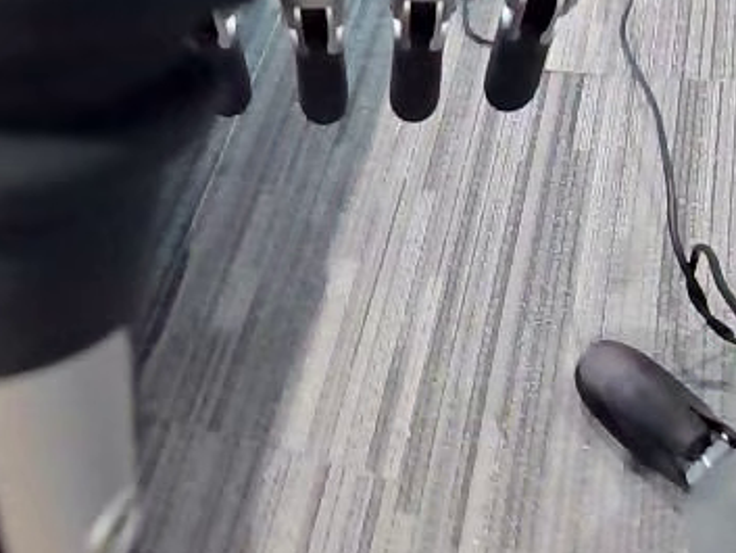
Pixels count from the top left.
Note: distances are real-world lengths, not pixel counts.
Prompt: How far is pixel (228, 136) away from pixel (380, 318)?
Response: 30.9 cm

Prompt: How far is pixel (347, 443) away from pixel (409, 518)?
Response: 8.8 cm

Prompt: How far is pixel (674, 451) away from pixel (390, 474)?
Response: 24.3 cm

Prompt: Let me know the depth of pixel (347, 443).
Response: 61.8 cm

